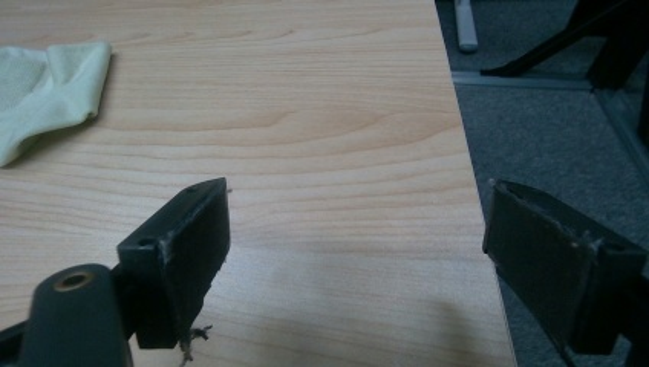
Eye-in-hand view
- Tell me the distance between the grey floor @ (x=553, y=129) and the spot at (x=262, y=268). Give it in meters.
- 1.154 meters
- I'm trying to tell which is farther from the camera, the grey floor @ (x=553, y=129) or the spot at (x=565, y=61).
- the spot at (x=565, y=61)
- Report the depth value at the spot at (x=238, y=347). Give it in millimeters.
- 111 millimeters
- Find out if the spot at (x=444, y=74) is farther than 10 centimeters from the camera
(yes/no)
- yes
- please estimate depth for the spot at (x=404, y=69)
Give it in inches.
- 8.2 inches
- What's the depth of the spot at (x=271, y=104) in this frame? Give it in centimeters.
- 19.4 centimeters
